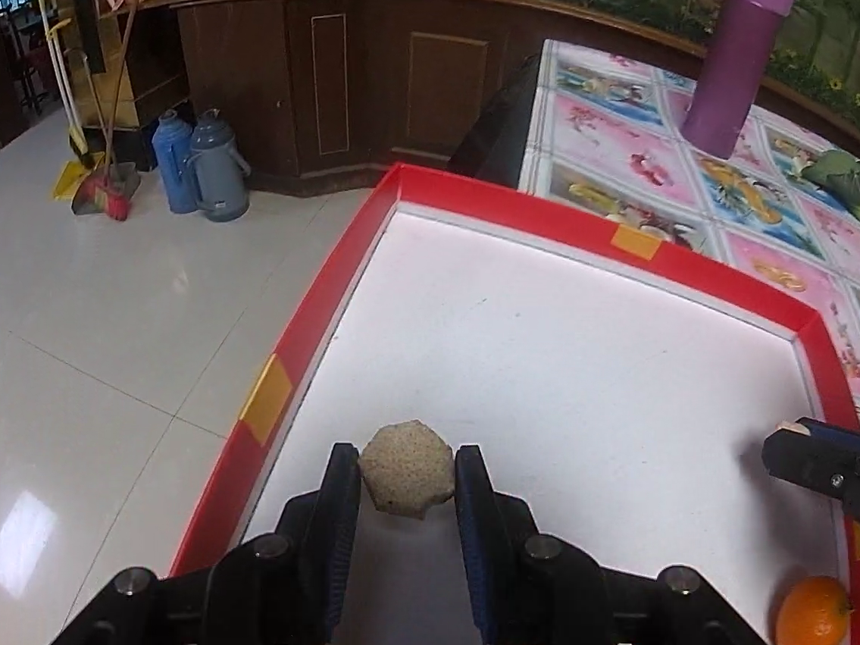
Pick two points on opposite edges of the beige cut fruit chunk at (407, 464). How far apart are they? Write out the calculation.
Real size: about 2.7 cm
Endpoints: (398, 423), (419, 519)
Size in the image = sqrt((419 - 398)^2 + (519 - 423)^2) = 98 px
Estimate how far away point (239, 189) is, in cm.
142.7
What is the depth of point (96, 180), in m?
1.49
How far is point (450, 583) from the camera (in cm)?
12.6
